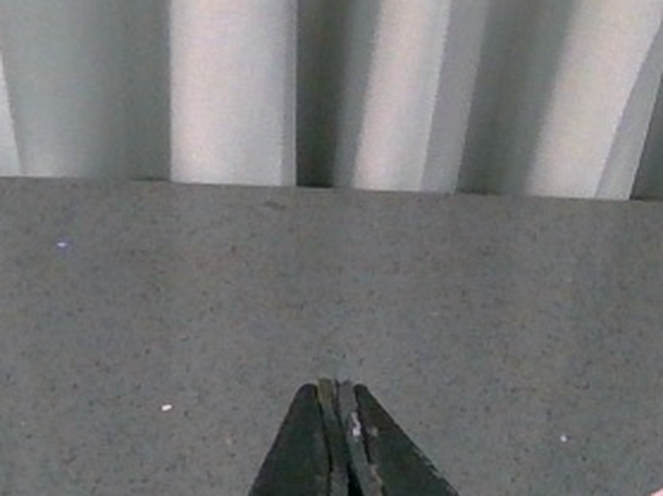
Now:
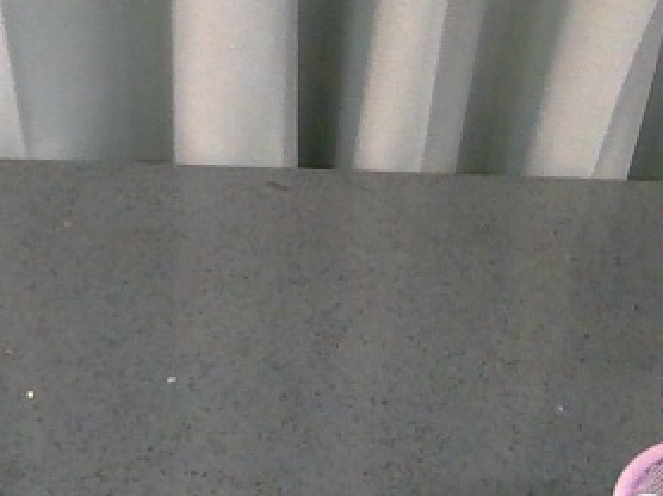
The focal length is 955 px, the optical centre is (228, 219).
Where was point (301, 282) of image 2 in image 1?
[299, 306]
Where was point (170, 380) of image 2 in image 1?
[165, 408]
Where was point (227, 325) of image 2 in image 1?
[224, 350]
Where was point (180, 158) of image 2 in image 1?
[176, 177]
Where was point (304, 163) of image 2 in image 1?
[302, 181]
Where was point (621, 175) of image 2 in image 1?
[623, 195]
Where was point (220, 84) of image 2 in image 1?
[218, 102]
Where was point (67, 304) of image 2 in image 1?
[61, 327]
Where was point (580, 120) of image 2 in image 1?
[582, 140]
